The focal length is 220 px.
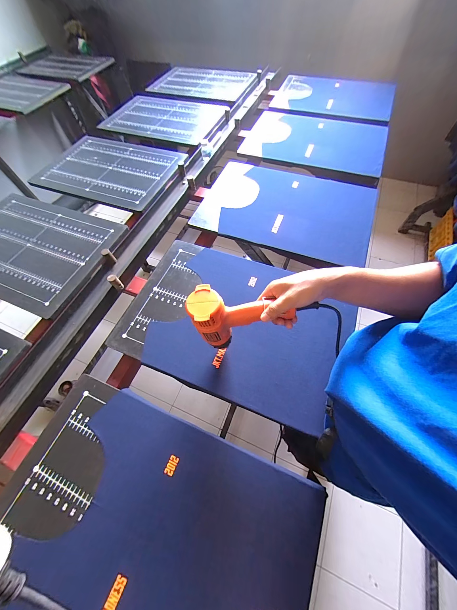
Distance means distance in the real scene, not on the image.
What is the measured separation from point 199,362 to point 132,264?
434mm

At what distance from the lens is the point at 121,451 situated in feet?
1.567

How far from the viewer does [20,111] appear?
4.736 feet

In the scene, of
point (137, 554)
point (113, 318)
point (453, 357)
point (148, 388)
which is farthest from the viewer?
point (113, 318)

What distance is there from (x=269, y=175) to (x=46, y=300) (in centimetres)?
94.2

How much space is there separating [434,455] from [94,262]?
0.863m

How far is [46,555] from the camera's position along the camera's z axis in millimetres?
407

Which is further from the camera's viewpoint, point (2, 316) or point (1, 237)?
point (2, 316)

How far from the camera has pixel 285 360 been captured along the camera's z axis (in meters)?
0.564

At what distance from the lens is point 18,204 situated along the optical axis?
0.933m

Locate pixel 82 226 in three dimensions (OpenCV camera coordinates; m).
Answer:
(-0.548, -0.292, 0.832)

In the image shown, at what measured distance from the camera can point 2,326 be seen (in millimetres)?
1702

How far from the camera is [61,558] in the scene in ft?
1.315

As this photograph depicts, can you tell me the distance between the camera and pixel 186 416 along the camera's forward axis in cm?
132.8

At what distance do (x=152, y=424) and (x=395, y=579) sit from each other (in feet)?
4.621

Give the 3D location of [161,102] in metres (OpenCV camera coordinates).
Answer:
(-0.423, -1.286, 1.412)

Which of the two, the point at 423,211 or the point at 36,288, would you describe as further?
the point at 423,211

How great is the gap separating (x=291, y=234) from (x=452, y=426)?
2.223ft

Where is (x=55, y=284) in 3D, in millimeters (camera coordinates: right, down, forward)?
(-549, -64, 705)

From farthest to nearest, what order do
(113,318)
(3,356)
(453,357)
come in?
(113,318)
(3,356)
(453,357)

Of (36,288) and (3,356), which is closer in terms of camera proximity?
(3,356)

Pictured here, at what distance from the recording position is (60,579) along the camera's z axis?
38.6 cm

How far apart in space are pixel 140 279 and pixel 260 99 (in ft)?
4.121
